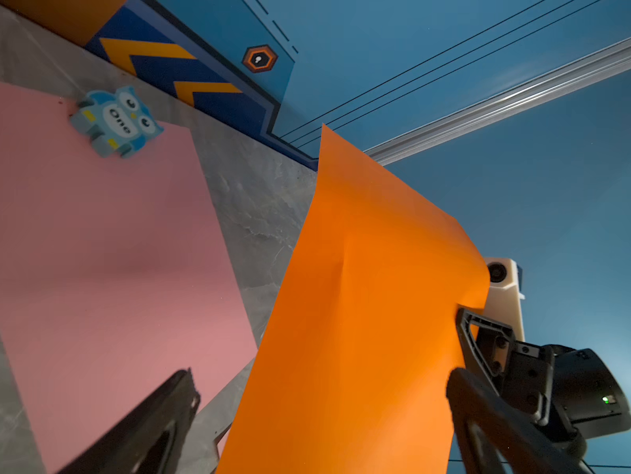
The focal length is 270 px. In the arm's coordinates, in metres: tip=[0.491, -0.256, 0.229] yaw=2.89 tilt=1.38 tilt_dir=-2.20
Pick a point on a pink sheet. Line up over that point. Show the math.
Pink sheet: pixel (95, 253)
Going straight down, the gripper lands at: (37, 417)
Gap right in the picture: about -0.021 m (measured in the arm's xy plane; from this camera angle, the point appears right of the landing spot)
Gap up in the picture: about 0.106 m
Picture right, in the arm's axes = (cos(yaw), sin(yaw)) = (cos(2.89), sin(2.89)) = (-0.969, 0.249)
Picture up, in the arm's axes = (-sin(yaw), cos(yaw)) = (-0.249, -0.969)
Move = gap right * picture right + gap up * picture up = -0.021 * (-0.969, 0.249) + 0.106 * (-0.249, -0.969) = (-0.006, -0.108) m
Goal = tip + move = (0.491, -0.256) + (-0.006, -0.108) = (0.485, -0.364) m
Length of the move = sqrt((-0.006)^2 + (-0.108)^2) = 0.108 m
Lined up to begin with (within 0.02 m)? 0.108 >= 0.02, so no
